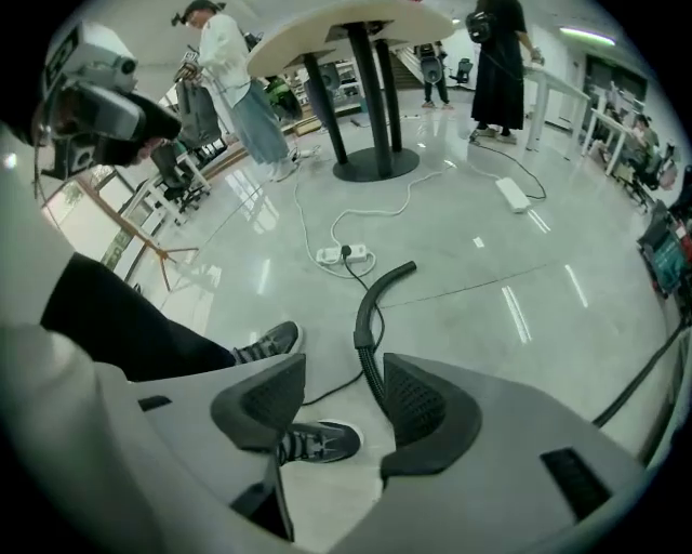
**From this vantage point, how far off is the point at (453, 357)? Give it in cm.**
It's about 34.1 centimetres away.

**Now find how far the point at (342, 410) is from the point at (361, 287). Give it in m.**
I get 0.354 metres.

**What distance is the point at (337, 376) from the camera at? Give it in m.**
Somewhere near 0.396 metres.

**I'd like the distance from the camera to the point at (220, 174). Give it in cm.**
I'd say 253.7 centimetres.

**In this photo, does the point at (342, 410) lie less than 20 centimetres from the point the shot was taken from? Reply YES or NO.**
NO

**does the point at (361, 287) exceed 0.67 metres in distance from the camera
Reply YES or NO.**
NO

